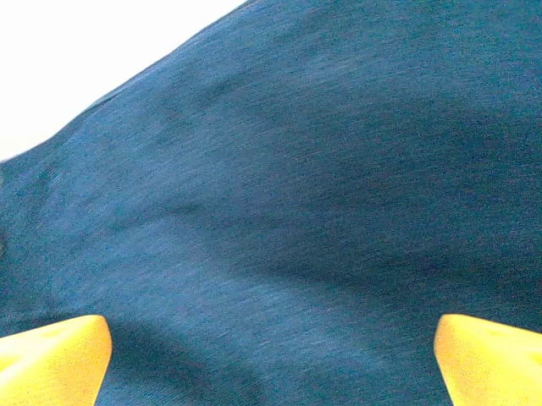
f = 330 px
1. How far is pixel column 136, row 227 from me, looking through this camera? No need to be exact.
17cm.
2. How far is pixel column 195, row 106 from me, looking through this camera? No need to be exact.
17cm.
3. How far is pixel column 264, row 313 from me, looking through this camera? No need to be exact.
14cm.
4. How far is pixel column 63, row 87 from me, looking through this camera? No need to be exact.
25cm.
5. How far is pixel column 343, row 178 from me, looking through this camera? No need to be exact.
14cm.
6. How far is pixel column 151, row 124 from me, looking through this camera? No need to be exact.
18cm.
